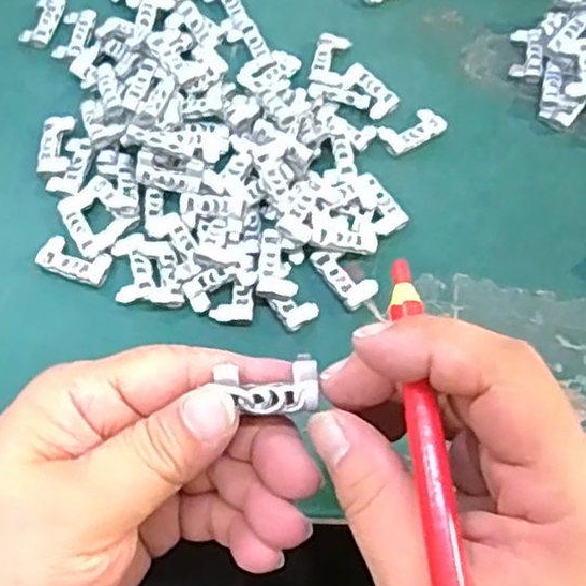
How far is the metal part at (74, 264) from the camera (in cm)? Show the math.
Opposite edges: (40, 248), (107, 274)
Real span ≈ 3.1 cm
Apparent span = √((107 − 40)² + (274 − 248)²) = 72 px
Focal length ≈ 750 px
Depth = focal length × real span ÷ apparent span = 750 × 3.1 ÷ 72 = 32.3 cm
